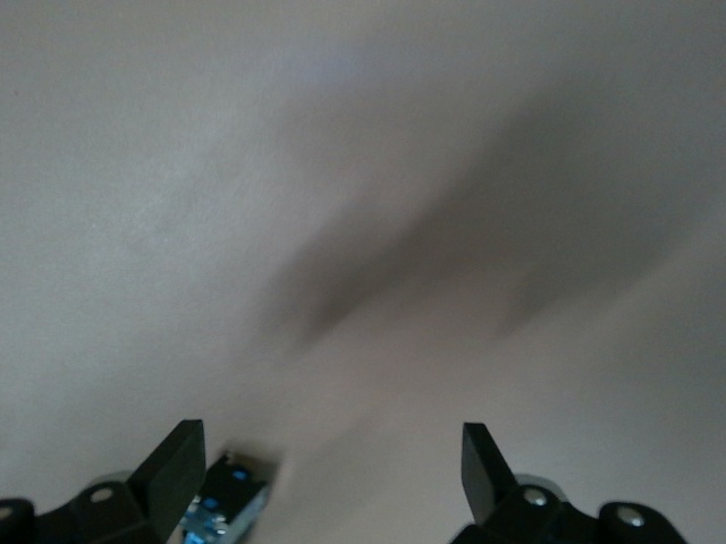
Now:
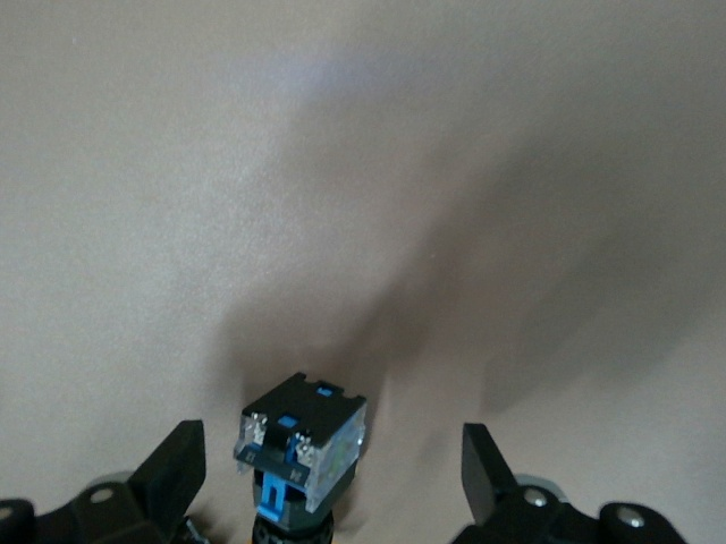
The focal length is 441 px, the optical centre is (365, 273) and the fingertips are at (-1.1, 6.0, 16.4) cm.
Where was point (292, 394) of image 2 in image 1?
[216, 478]
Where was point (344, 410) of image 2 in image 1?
[249, 494]
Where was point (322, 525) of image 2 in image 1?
out of view
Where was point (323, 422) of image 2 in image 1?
[235, 504]
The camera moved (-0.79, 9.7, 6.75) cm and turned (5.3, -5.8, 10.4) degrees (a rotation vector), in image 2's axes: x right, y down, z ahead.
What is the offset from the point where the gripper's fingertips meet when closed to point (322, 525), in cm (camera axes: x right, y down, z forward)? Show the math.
In image 1: out of view, so can't triangulate
Depth: about 15.0 cm
Right of the camera = (x - centre x) * depth / focal length = (322 - 365) * 15.0 / 441 = -1.5 cm
Down from the camera = (y - centre y) * depth / focal length = (525 - 273) * 15.0 / 441 = 8.6 cm
Offset = (right, down, depth) - fingertips = (-1.5, 8.6, 15.0) - (-1.1, 6.0, 16.4) = (-0.4, 2.6, -1.4) cm
Between the fingers? no
